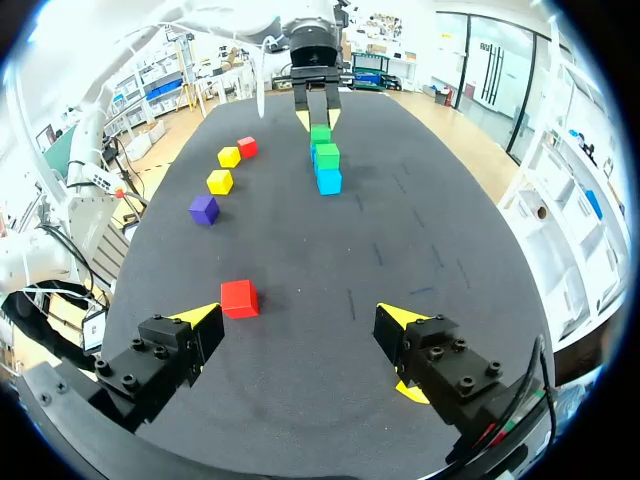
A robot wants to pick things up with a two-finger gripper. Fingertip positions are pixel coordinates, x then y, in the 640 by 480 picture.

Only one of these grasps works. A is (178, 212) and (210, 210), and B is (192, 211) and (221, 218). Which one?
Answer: B

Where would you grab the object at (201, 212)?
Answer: [[202, 229], [217, 201]]

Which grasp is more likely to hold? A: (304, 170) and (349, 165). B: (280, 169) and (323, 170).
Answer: A

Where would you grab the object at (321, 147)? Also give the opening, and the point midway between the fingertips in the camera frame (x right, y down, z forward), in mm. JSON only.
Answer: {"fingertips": [[309, 170], [344, 168]], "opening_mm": 52, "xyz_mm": [32, -94, 303]}

